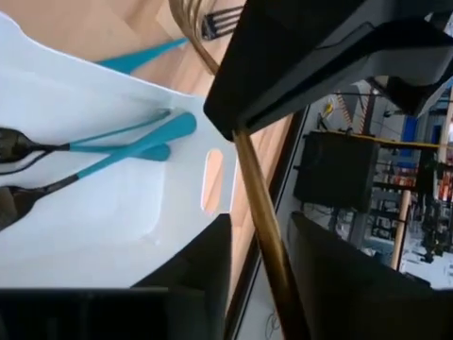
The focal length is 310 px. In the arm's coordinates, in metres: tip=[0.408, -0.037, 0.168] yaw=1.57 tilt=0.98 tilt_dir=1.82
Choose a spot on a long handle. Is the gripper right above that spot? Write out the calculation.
Long handle: at (177, 127)
Spot straight below the gripper: (40, 175)
Error right in the image ≈ 0.099 m
Error up in the image ≈ 0.031 m
Image right, in the arm's axes = (cos(yaw), sin(yaw)) = (cos(1.57), sin(1.57)) = (0.001, 1.000)
Image up, in the arm's axes = (-sin(yaw), cos(yaw)) = (-1.000, 0.001)
Move = error right × image right + error up × image up = 0.099 × (0.001, 1.000) + 0.031 × (-1.000, 0.001) = (-0.031, 0.099) m
Target = tip + move = (0.408, -0.037) + (-0.031, 0.099) = (0.377, 0.062) m
Distance to move = √((-0.031)² + 0.099²) = 0.104 m
Lined up (within 0.02 m)? 0.104 ≥ 0.02, so no
